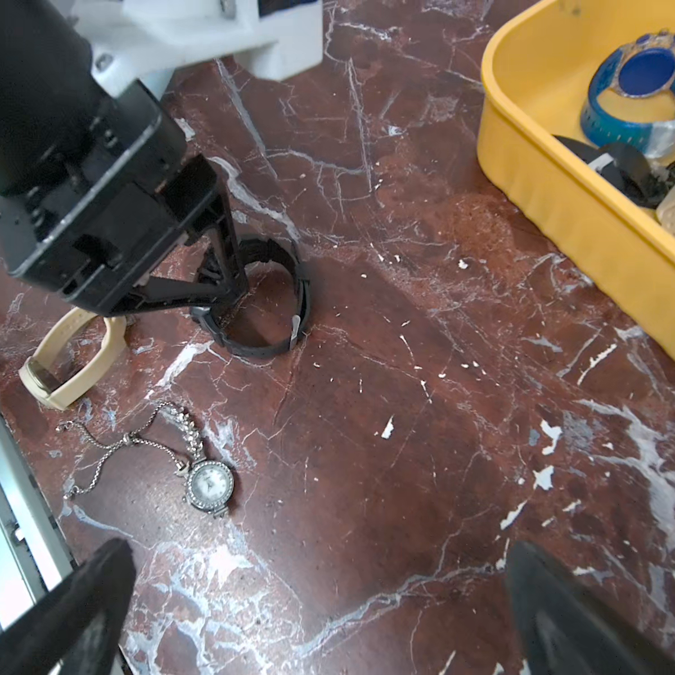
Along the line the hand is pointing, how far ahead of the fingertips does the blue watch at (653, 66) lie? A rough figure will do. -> That'd be 9 inches.
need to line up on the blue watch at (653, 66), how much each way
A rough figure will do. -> 9 inches right and 5 inches up in the gripper's frame.
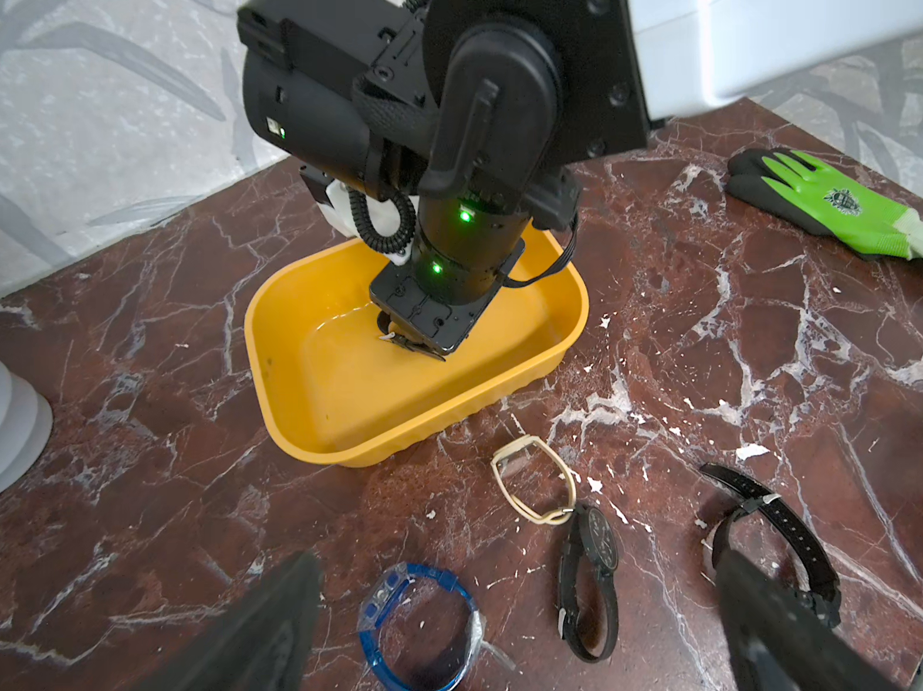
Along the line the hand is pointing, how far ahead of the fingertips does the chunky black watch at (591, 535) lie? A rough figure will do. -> That'd be 5 inches.
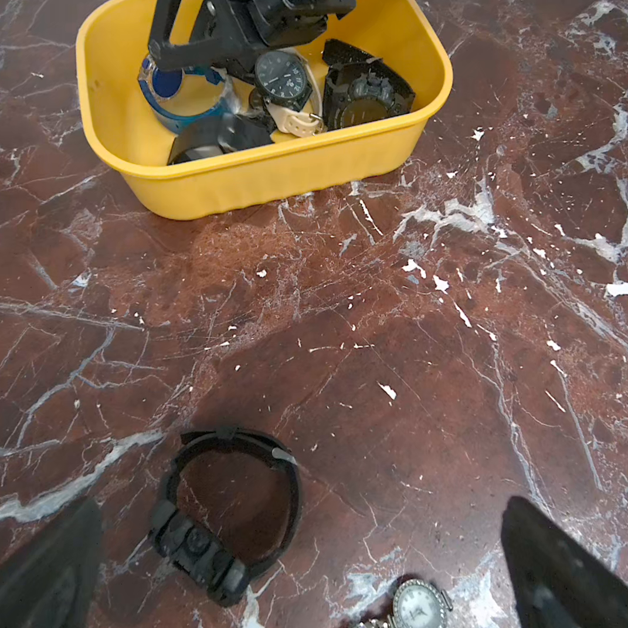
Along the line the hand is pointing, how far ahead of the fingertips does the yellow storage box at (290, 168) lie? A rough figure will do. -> That'd be 8 inches.
